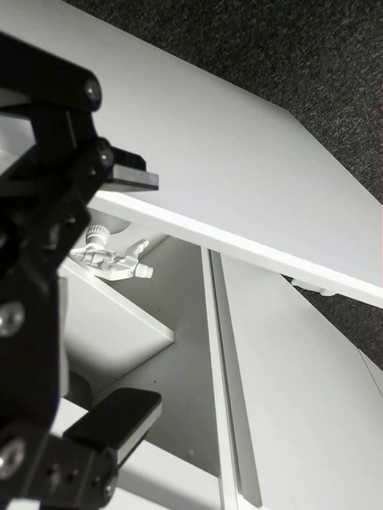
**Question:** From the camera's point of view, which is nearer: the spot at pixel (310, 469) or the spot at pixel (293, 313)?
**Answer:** spot at pixel (310, 469)

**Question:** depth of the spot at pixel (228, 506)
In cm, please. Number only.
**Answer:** 33.1

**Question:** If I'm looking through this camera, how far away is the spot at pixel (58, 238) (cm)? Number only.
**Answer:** 8.7

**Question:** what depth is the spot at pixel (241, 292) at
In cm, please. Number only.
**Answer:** 58.8

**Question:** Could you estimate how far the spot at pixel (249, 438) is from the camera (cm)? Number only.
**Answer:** 37.5

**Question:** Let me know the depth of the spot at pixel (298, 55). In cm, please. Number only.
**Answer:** 69.1

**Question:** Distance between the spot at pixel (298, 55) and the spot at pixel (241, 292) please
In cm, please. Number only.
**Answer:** 48.7

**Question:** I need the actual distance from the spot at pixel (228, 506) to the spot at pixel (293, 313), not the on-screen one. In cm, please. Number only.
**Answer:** 46.2

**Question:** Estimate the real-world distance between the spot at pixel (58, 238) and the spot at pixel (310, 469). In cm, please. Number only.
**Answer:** 45.1

